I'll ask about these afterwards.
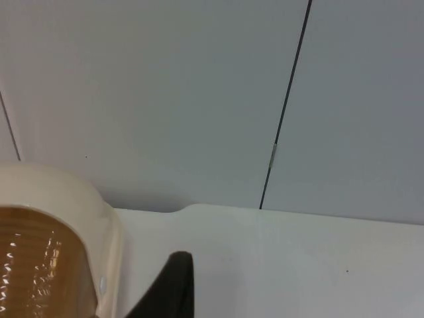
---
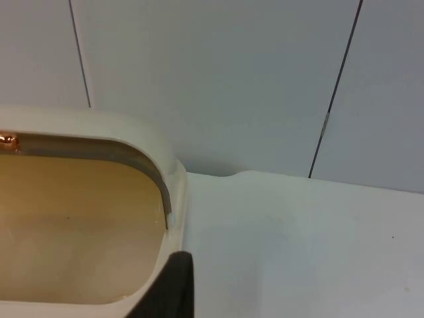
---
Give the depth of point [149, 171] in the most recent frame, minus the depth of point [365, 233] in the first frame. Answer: -28.2 cm
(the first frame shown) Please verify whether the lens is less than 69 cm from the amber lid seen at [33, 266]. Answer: yes
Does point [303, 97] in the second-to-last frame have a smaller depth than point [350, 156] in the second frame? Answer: yes
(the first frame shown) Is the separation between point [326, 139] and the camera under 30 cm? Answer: no
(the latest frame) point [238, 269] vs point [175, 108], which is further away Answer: point [175, 108]
